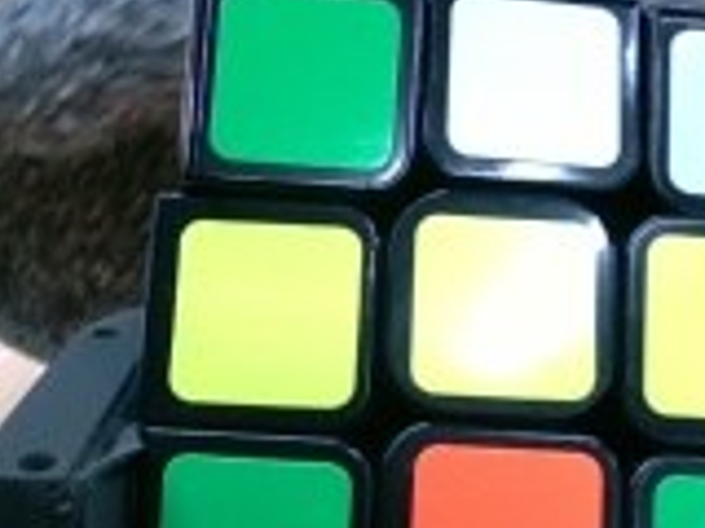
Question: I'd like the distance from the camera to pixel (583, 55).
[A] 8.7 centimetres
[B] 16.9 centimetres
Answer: A

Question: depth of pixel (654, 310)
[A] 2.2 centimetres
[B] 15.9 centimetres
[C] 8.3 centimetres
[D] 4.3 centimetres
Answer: C

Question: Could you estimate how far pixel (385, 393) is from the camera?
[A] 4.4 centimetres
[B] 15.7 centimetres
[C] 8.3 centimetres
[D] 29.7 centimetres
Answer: C

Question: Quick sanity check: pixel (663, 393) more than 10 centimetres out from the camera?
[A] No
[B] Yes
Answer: A

